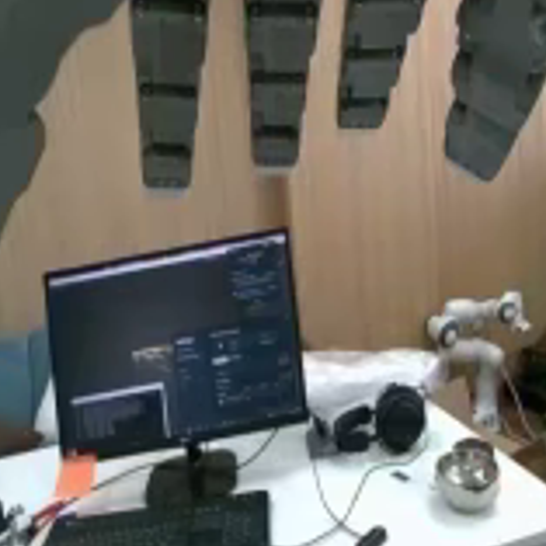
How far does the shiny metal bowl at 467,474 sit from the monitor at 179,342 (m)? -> Taking depth into account, the monitor at 179,342 and the shiny metal bowl at 467,474 are 0.60 meters apart.
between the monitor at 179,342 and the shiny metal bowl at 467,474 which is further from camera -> Of the monitor at 179,342 and the shiny metal bowl at 467,474, the one sitting further away is the monitor.
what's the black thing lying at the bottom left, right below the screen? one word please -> keyboard
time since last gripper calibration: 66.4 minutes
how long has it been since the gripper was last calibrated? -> 66.4 minutes
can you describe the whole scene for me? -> a white desk stands in front of a wood-panelled wall, with electronics and a shiny metal container on it. a white robot arm is off to the right, and dark gripper fingers hang down from the top of the view.
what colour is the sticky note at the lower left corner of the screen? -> the sticky note is orange.
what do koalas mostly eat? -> koalas mostly eat eucalyptus leaves.
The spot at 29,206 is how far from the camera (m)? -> In this image, the depth of the spot at 29,206 is roughly 2.45 meters.
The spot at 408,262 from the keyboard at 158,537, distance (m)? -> A straight line from the spot at 408,262 to the keyboard at 158,537 would be 2.24 meters long.
